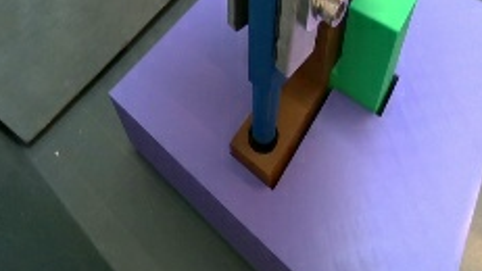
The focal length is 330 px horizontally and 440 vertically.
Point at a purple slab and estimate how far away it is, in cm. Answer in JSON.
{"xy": [364, 232], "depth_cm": 18.1}
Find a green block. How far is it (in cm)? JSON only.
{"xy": [380, 15], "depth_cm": 18.4}
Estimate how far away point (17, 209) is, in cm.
19.8
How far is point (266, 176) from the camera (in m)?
0.19
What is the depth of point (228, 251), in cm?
23.3
